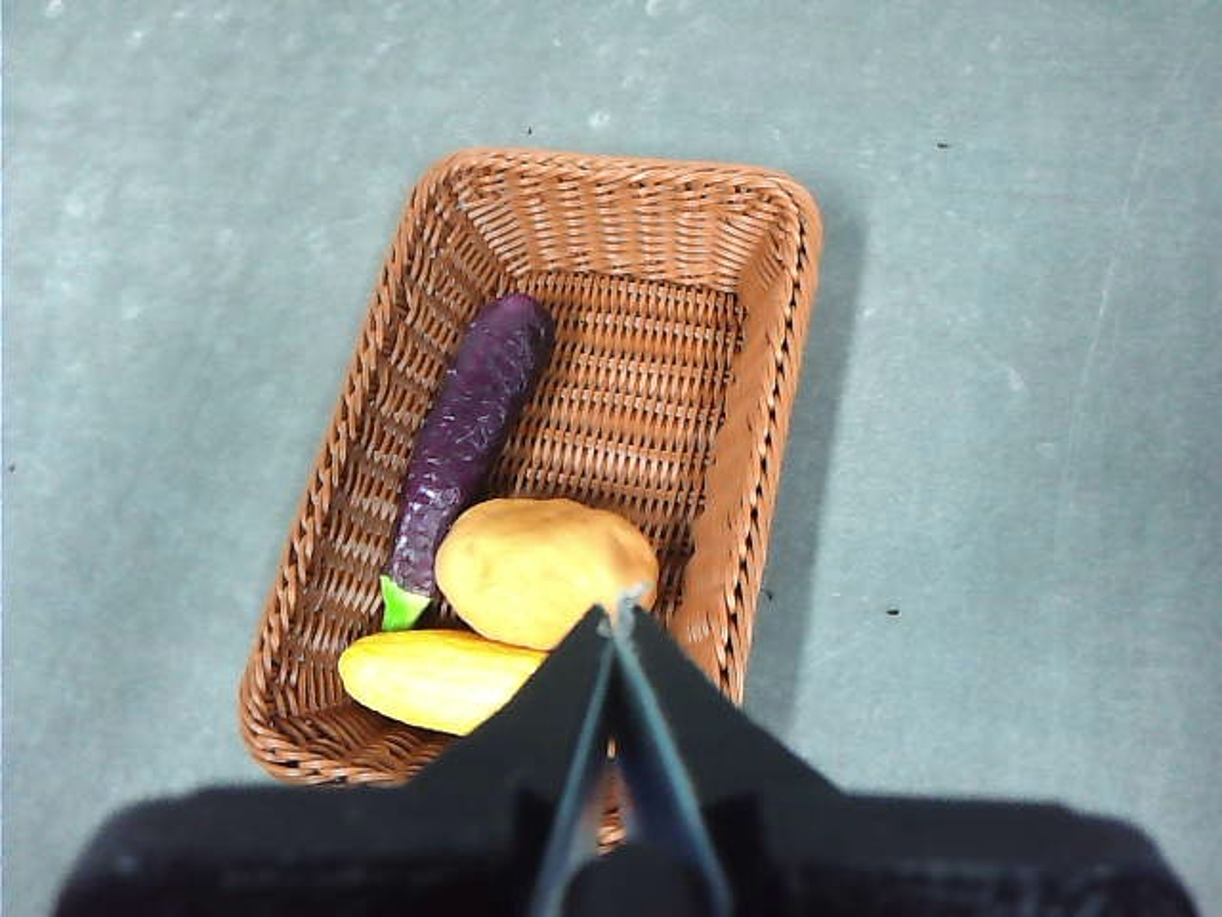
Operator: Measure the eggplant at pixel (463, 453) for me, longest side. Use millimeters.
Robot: It's about 140 mm long.
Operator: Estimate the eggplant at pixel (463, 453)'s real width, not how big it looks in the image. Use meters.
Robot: Maybe 0.036 m.
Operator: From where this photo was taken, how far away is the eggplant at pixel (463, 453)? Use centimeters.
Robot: That's 37.1 cm.
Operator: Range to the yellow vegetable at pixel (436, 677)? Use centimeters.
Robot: Close to 33.8 cm.
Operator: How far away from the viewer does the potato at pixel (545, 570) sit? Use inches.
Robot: It's roughly 12.8 in from the lens.
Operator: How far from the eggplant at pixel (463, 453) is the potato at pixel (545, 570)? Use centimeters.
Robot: The distance is about 7.6 cm.
